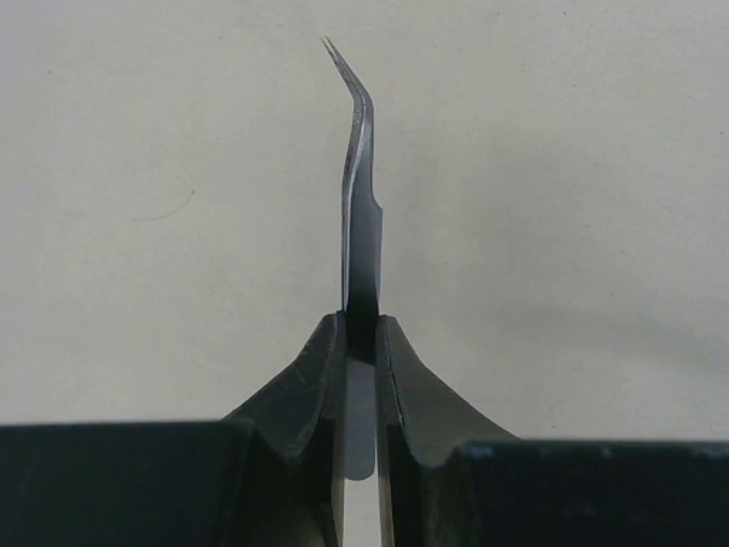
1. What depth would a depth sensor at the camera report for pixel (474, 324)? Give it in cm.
21.6
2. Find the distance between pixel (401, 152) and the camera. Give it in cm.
21.2
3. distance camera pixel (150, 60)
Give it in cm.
22.6
